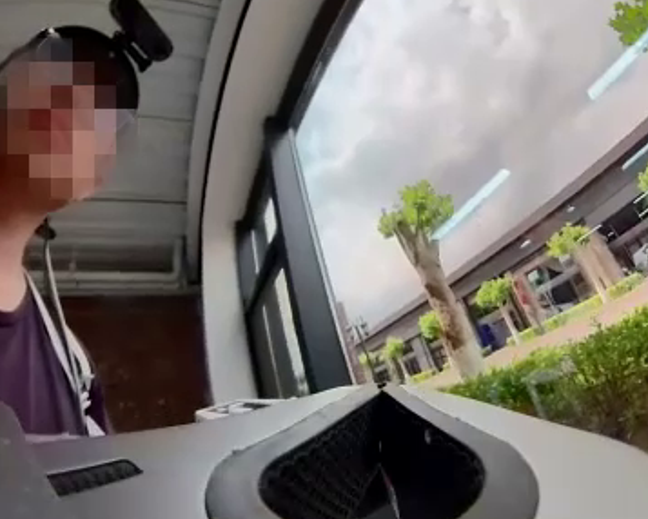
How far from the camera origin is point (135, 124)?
4.377ft

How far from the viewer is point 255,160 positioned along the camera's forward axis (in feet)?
4.739

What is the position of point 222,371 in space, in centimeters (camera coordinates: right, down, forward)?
(-51.5, 54.9, 131.3)

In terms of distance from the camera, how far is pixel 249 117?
48.48 inches

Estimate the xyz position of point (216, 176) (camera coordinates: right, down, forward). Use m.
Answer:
(-0.601, -0.449, 1.475)

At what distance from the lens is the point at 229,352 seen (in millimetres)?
1379

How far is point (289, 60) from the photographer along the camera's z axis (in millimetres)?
1040

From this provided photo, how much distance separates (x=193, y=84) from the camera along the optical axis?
49.66 inches

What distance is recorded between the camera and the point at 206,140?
4.463 ft

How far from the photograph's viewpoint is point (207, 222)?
68.51 inches

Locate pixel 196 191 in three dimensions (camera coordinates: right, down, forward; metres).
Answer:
(-0.783, -0.407, 1.623)

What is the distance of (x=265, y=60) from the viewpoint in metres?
1.022
